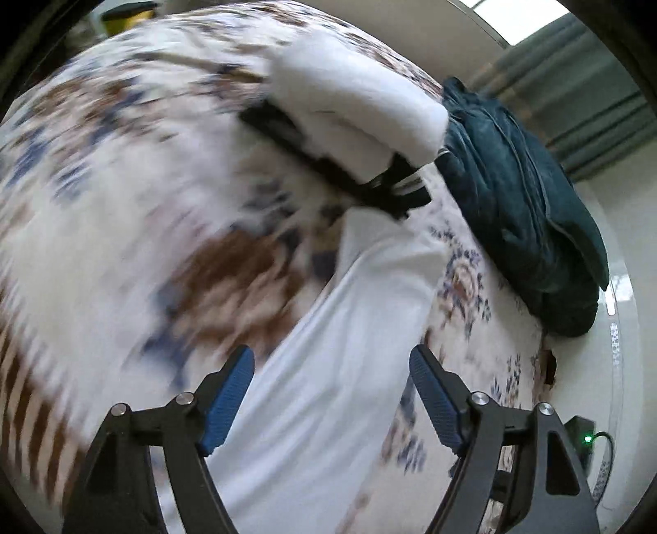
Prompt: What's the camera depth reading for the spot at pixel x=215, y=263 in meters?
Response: Roughly 0.239 m.

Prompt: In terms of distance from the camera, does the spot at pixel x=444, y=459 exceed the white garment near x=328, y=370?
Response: Yes.

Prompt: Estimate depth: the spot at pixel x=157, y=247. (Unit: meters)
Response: 0.210 m.

